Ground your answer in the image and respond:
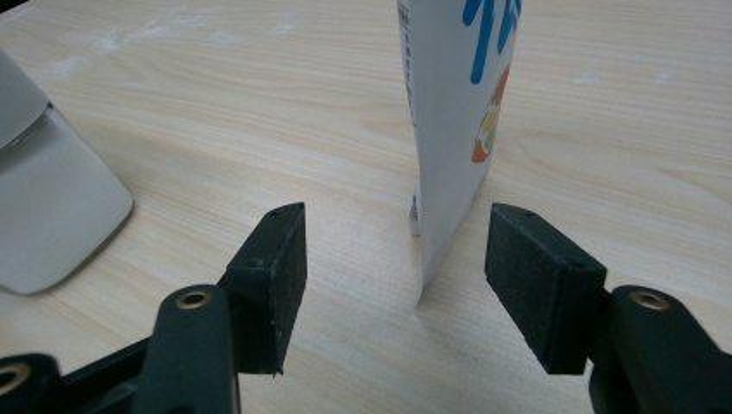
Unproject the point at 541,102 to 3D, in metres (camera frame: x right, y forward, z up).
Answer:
(0.108, 0.230, 0.064)

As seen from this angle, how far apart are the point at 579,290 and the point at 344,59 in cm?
25.8

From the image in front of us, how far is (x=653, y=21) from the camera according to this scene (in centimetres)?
27.6

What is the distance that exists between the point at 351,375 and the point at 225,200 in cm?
11.7

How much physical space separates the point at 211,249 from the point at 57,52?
12.51 inches

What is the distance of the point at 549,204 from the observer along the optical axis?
0.181 metres

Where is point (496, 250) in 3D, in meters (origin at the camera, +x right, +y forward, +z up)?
(0.034, 0.097, -0.012)

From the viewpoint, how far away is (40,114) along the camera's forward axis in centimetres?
15.5

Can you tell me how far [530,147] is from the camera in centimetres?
20.7

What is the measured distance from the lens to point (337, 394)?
138 mm

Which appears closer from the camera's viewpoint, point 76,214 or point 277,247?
point 277,247

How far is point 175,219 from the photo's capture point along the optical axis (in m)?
0.201

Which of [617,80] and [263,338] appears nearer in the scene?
[263,338]

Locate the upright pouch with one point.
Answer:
(458, 130)

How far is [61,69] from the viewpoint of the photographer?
32.9 cm

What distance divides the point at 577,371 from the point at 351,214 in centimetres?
12.9

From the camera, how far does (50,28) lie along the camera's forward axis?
1.279 feet
